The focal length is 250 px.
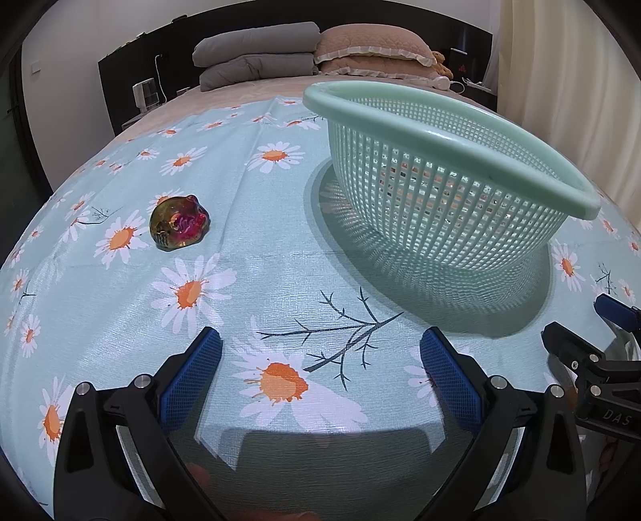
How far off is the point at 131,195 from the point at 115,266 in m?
0.11

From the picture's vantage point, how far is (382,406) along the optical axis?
85 millimetres

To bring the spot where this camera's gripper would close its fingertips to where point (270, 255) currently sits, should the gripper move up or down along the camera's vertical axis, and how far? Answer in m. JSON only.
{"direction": "up", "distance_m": 0.038}

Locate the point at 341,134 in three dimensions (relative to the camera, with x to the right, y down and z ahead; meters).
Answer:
(0.010, -0.059, 0.104)

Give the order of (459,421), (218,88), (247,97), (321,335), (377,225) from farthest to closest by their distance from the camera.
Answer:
(218,88) → (247,97) → (377,225) → (321,335) → (459,421)

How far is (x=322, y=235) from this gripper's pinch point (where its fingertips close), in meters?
0.05

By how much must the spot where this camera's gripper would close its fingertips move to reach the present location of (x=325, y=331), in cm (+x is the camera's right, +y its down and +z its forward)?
(0.3, -0.2, -1.9)

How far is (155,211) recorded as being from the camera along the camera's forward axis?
0.477ft

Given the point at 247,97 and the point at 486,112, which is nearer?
the point at 486,112

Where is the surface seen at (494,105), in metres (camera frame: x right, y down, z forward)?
(1.194, -1.063, 1.117)

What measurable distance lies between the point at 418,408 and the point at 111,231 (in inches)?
9.98

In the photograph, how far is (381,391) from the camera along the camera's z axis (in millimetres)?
90

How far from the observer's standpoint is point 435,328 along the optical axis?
0.328ft

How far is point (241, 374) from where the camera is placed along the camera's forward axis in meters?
0.10

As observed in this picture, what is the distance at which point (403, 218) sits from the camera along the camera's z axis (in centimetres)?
10.9

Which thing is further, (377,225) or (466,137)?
(466,137)

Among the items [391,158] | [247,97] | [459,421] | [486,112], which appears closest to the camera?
[459,421]

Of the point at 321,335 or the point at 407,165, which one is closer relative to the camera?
the point at 407,165

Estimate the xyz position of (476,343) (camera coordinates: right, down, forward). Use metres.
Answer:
(0.079, 0.042, 0.102)

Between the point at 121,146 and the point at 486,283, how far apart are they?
0.70 m

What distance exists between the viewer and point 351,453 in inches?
2.80

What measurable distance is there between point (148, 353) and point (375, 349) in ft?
0.37

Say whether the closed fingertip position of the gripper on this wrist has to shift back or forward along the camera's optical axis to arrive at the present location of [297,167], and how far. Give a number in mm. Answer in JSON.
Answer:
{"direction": "forward", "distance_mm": 69}

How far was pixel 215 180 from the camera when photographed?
201 millimetres

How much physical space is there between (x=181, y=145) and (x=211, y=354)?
1.056 feet

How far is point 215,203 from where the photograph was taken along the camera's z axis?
0.583ft

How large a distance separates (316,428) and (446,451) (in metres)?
0.06
